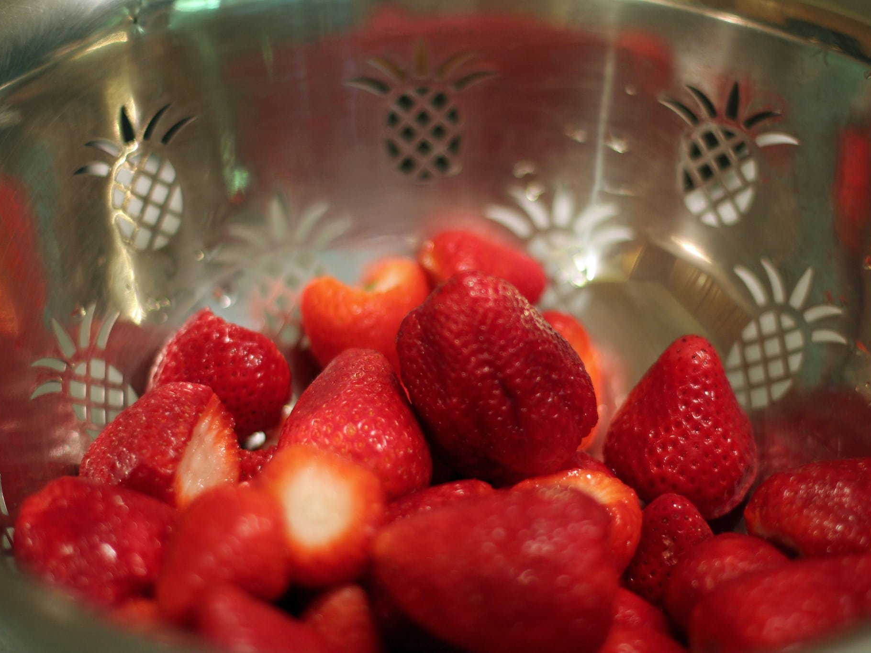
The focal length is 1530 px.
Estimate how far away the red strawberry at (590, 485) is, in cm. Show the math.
Edge pixels: (516, 484), (626, 567)
Physical size ≈ 2.7 cm
Apparent size = √((626 - 516)² + (567 - 484)²) = 138 px
Depth = focal length · physical size / apparent size = 1530 · 2.7 / 138 = 29.9 cm
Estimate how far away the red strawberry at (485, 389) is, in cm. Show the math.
Edge pixels: (413, 309), (564, 468)
Physical size ≈ 4.3 cm
Apparent size = √((564 - 413)² + (468 - 309)²) = 219 px
Depth = focal length · physical size / apparent size = 1530 · 4.3 / 219 = 30.0 cm
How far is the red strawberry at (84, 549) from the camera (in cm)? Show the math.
Edge pixels: (17, 515), (160, 562)
Physical size ≈ 2.7 cm
Apparent size = √((160 - 17)² + (562 - 515)²) = 151 px
Depth = focal length · physical size / apparent size = 1530 · 2.7 / 151 = 27.4 cm
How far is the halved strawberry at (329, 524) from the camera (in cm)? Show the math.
Edge pixels: (315, 446), (315, 587)
Physical size ≈ 2.6 cm
Apparent size = 587 - 446 = 141 px
Depth = focal length · physical size / apparent size = 1530 · 2.6 / 141 = 28.2 cm
